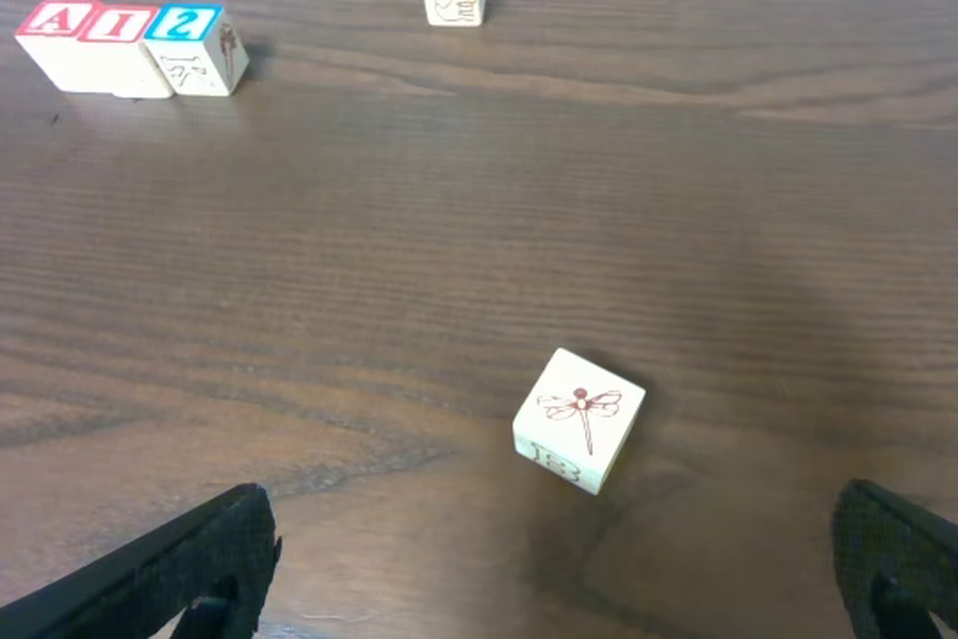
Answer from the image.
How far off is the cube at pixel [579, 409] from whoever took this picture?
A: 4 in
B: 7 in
B
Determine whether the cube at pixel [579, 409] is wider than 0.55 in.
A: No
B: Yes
B
